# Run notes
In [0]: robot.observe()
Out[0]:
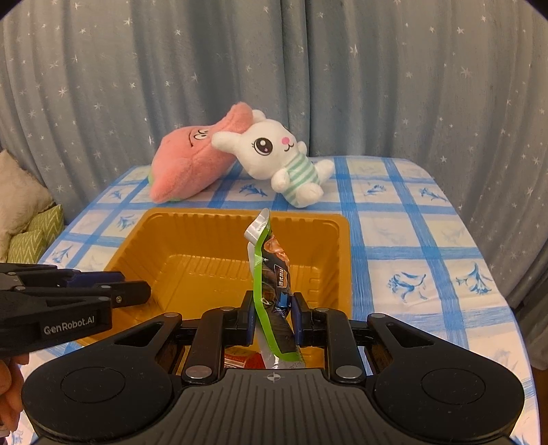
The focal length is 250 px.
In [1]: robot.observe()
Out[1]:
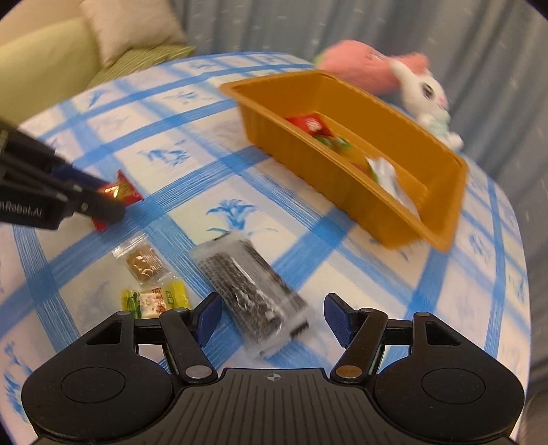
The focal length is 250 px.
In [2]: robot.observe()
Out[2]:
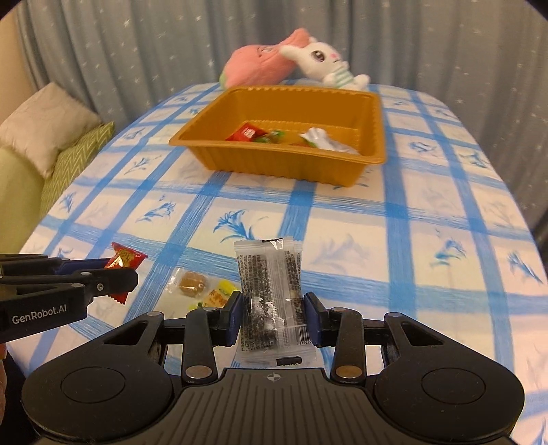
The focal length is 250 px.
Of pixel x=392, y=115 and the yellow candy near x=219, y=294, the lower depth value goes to the yellow candy near x=219, y=294.
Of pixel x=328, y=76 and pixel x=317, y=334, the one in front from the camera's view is pixel x=317, y=334.
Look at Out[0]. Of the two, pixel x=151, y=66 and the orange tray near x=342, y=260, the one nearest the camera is the orange tray near x=342, y=260.
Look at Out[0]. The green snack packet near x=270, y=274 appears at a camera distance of 138 mm.
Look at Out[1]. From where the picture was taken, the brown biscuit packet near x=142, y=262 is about 160 mm away.
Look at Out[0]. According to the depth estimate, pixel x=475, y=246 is 307 mm from the camera.
